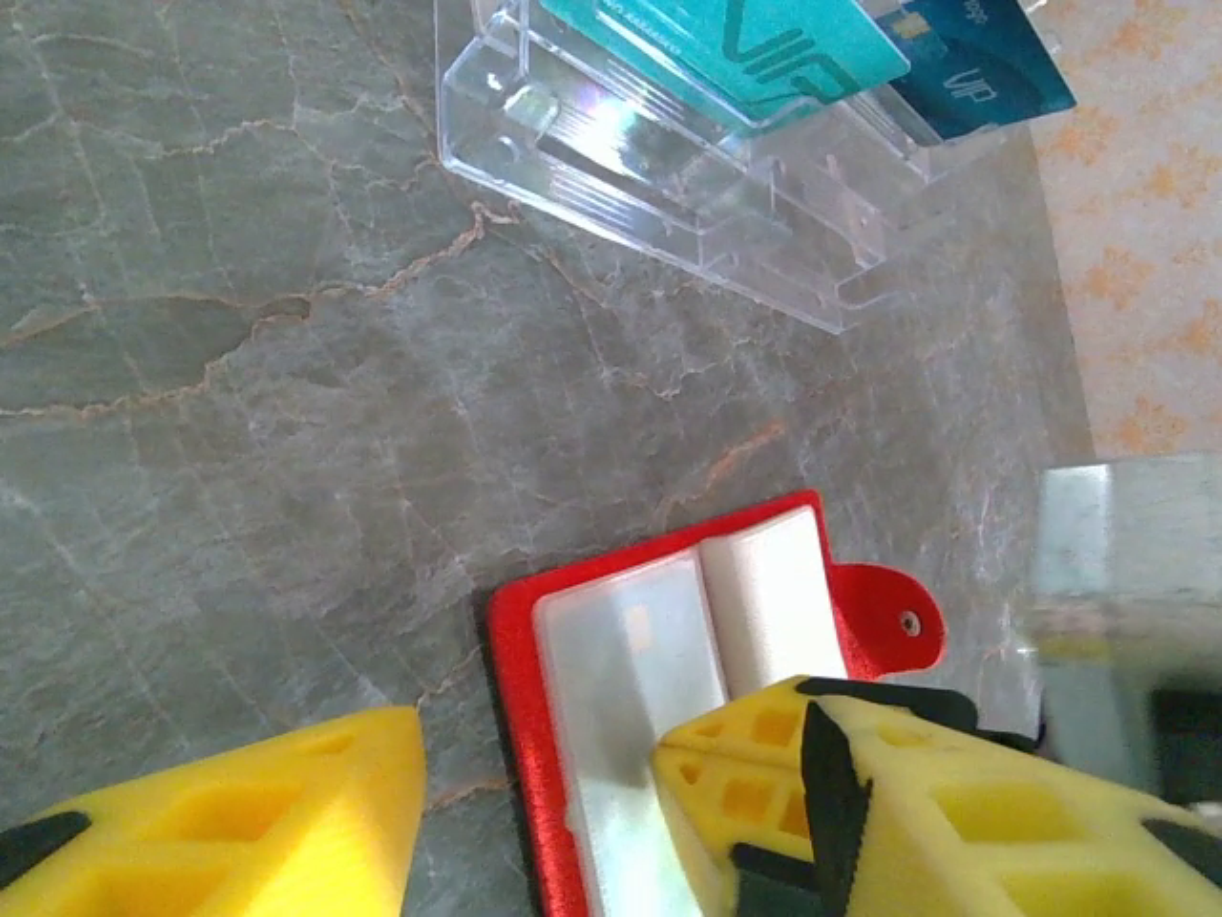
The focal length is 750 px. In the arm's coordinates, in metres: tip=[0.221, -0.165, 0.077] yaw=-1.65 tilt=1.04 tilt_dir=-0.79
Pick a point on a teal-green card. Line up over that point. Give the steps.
Teal-green card: at (745, 46)
Where the gripper would land: (341, 714)
Error right in the image ≈ 0.064 m
Error up in the image ≈ 0.159 m
Image right, in the arm's axes = (cos(yaw), sin(yaw)) = (cos(-1.65), sin(-1.65)) = (-0.079, -0.997)
Image up, in the arm's axes = (-sin(yaw), cos(yaw)) = (0.997, -0.079)
Move = error right × image right + error up × image up = 0.064 × (-0.079, -0.997) + 0.159 × (0.997, -0.079) = (0.153, -0.076) m
Goal = tip + move = (0.221, -0.165) + (0.153, -0.076) = (0.374, -0.241) m
Distance to move = √(0.153² + (-0.076)²) = 0.171 m
Lined up before moving (within 0.02 m)? 0.171 ≥ 0.02, so no
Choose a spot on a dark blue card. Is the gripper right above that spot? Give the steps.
Dark blue card: at (974, 79)
Where the gripper would land: (341, 714)
Error right in the image ≈ 0.157 m
Error up in the image ≈ 0.191 m
Image right, in the arm's axes = (cos(yaw), sin(yaw)) = (cos(-1.65), sin(-1.65)) = (-0.079, -0.997)
Image up, in the arm's axes = (-sin(yaw), cos(yaw)) = (0.997, -0.079)
Move = error right × image right + error up × image up = 0.157 × (-0.079, -0.997) + 0.191 × (0.997, -0.079) = (0.178, -0.172) m
Goal = tip + move = (0.221, -0.165) + (0.178, -0.172) = (0.399, -0.337) m
Distance to move = √(0.178² + (-0.172)²) = 0.248 m
Lined up (within 0.02 m)? 0.248 ≥ 0.02, so no
